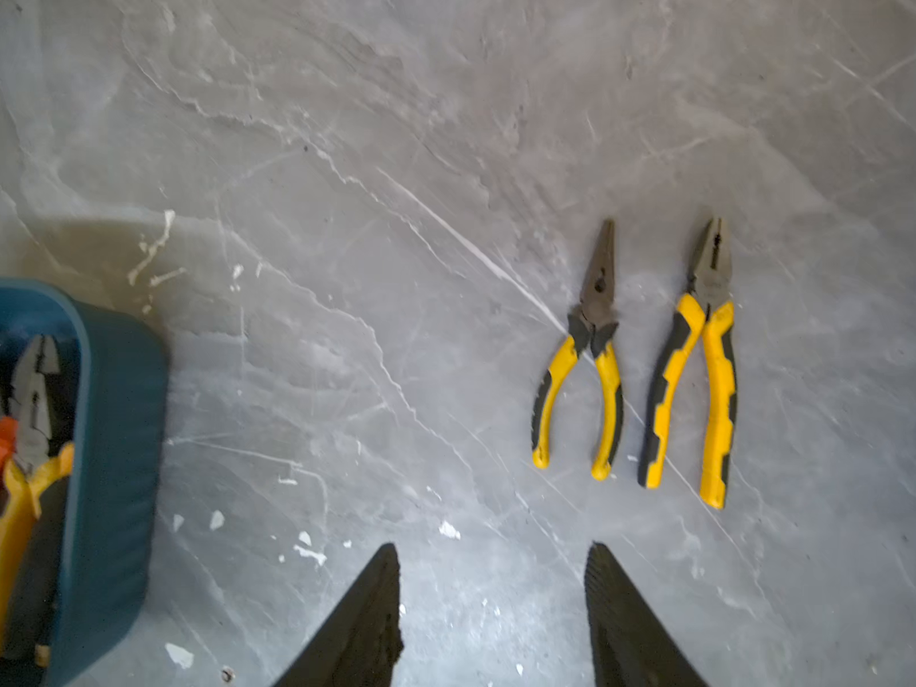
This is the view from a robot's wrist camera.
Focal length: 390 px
Query: The dark teal storage box at (117, 351) sits toward which compass direction, west or east, if this photo was taken with the camera level and looking north?
Result: west
Query: Is a right pan the correct fix for the dark teal storage box at (117, 351) being off-centre?
Result: no
